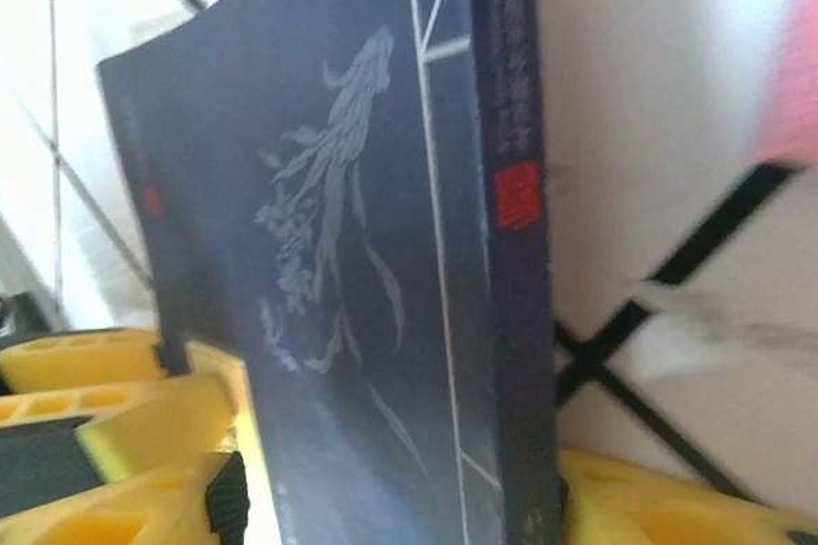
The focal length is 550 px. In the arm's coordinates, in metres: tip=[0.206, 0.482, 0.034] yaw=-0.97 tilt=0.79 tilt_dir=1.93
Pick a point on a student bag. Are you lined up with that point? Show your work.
Student bag: at (793, 75)
Spot straight below the gripper: (391, 472)
Error right in the image ~ 0.044 m
Error up in the image ~ 0.063 m
Image right, in the arm's axes = (cos(yaw), sin(yaw)) = (cos(-0.97), sin(-0.97)) = (0.565, -0.825)
Image up, in the arm's axes = (-sin(yaw), cos(yaw)) = (0.825, 0.565)
Move = error right * image right + error up * image up = 0.044 * (0.565, -0.825) + 0.063 * (0.825, 0.565) = (0.077, -0.001) m
Goal = tip + move = (0.206, 0.482) + (0.077, -0.001) = (0.283, 0.481) m
Distance to move = sqrt(0.077**2 + (-0.001)**2) = 0.077 m
Lined up (within 0.02 m)? 0.077 >= 0.02, so no
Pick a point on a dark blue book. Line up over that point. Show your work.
Dark blue book: at (346, 283)
Spot straight below the gripper: (391, 472)
Error right in the image ~ -0.009 m
Error up in the image ~ 0.033 m
Image right, in the arm's axes = (cos(yaw), sin(yaw)) = (cos(-0.97), sin(-0.97)) = (0.565, -0.825)
Image up, in the arm's axes = (-sin(yaw), cos(yaw)) = (0.825, 0.565)
Move = error right * image right + error up * image up = -0.009 * (0.565, -0.825) + 0.033 * (0.825, 0.565) = (0.022, 0.026) m
Goal = tip + move = (0.206, 0.482) + (0.022, 0.026) = (0.228, 0.508) m
Distance to move = sqrt(0.022**2 + 0.026**2) = 0.034 m
Lined up to begin with (within 0.02 m)? 0.034 >= 0.02, so no
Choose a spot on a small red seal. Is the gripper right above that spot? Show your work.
Small red seal: at (519, 197)
Spot straight below the gripper: (391, 472)
Error right in the image ~ 0.025 m
Error up in the image ~ 0.051 m
Image right, in the arm's axes = (cos(yaw), sin(yaw)) = (cos(-0.97), sin(-0.97)) = (0.565, -0.825)
Image up, in the arm's axes = (-sin(yaw), cos(yaw)) = (0.825, 0.565)
Move = error right * image right + error up * image up = 0.025 * (0.565, -0.825) + 0.051 * (0.825, 0.565) = (0.056, 0.008) m
Goal = tip + move = (0.206, 0.482) + (0.056, 0.008) = (0.262, 0.490) m
Distance to move = sqrt(0.056**2 + 0.008**2) = 0.057 m
Lined up (within 0.02 m)? 0.057 >= 0.02, so no
